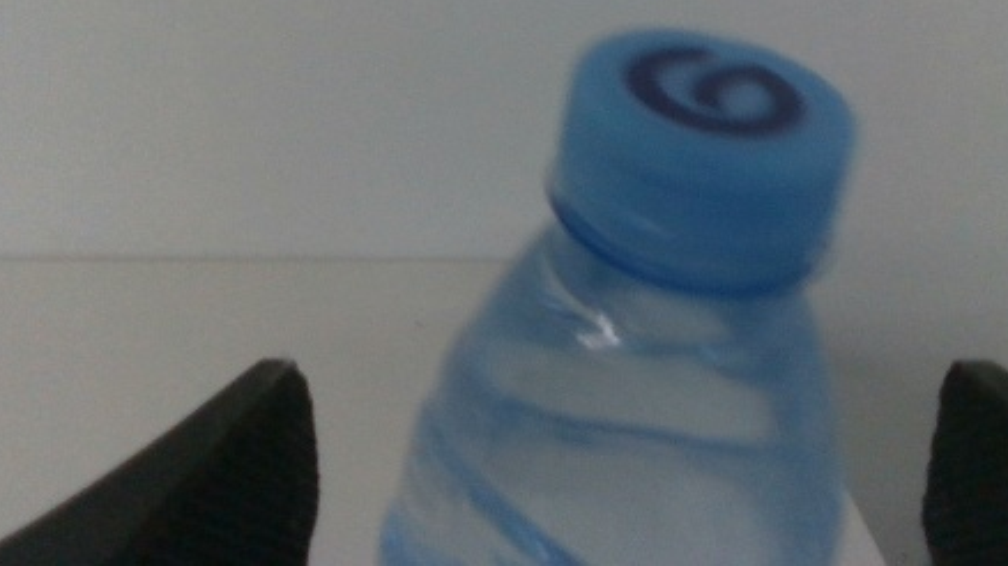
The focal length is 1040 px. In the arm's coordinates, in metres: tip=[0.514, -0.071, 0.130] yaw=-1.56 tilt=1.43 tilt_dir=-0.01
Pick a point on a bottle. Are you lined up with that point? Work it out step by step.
Bottle: pixel (693, 164)
Spot straight below the gripper: below the image
Offset right in the image ≈ 0.046 m
Offset up in the image ≈ 0.210 m
Image right, in the arm's axes = (cos(yaw), sin(yaw)) = (cos(-1.56), sin(-1.56)) = (0.011, -1.000)
Image up, in the arm's axes = (-sin(yaw), cos(yaw)) = (1.000, 0.011)
Move = offset right × image right + offset up × image up = 0.046 × (0.011, -1.000) + 0.210 × (1.000, 0.011) = (0.211, -0.044) m
Goal = tip + move = (0.514, -0.071) + (0.211, -0.044) = (0.725, -0.115) m
Length of the move = √(0.211² + (-0.044)²) = 0.216 m
Lined up (within 0.02 m)? 0.216 ≥ 0.02, so no
